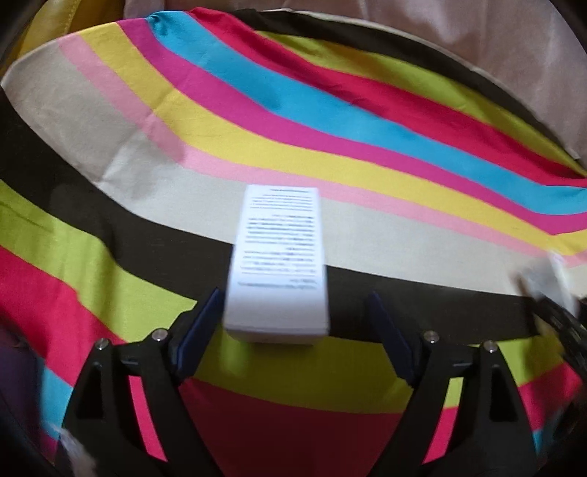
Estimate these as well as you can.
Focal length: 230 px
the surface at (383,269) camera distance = 144 mm.
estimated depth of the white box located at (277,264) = 99 mm.
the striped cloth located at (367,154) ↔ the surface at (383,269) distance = 140 mm.
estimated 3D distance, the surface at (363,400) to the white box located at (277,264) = 88 mm.
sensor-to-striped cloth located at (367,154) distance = 229 mm.
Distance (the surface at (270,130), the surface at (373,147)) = 119 mm.
